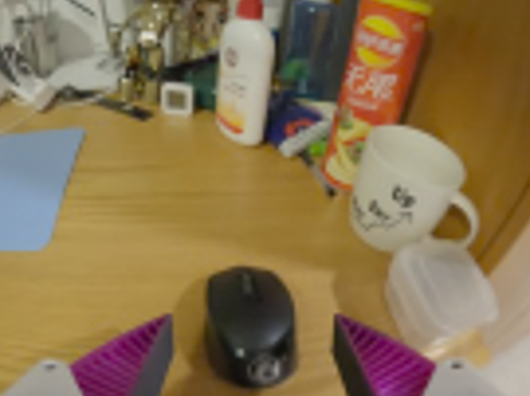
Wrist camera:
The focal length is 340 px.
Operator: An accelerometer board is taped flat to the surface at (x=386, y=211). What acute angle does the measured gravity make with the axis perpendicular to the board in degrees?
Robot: 86
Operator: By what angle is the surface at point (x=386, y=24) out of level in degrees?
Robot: 89
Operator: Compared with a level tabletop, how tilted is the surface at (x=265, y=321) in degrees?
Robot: 6
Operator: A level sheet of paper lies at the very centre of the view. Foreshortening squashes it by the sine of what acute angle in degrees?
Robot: 41
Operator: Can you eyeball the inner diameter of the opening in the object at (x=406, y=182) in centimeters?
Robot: 8.5
